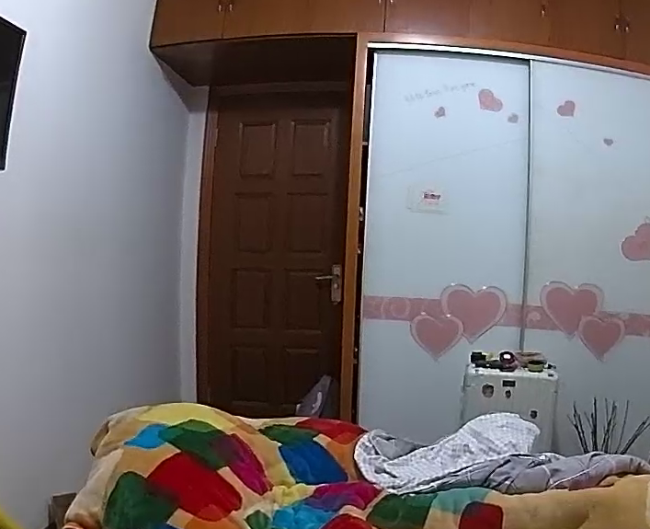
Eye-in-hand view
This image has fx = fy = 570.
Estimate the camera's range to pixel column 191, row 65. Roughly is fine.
approx. 288 cm
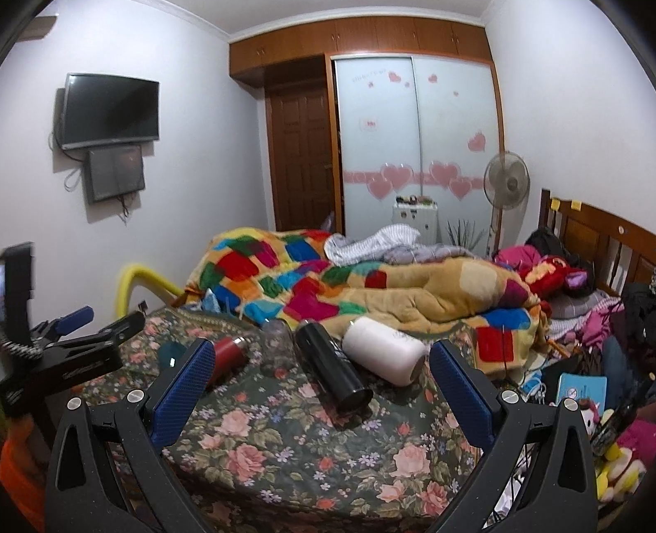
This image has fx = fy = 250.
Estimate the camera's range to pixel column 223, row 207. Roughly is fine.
approx. 223 cm
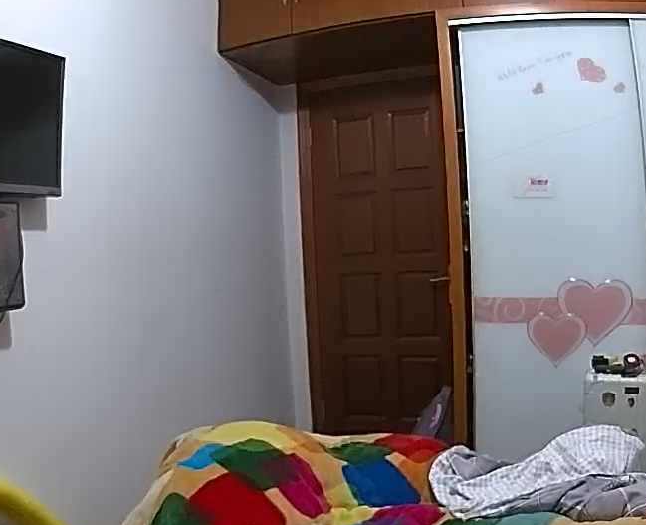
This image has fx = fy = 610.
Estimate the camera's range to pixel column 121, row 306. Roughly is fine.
approx. 208 cm
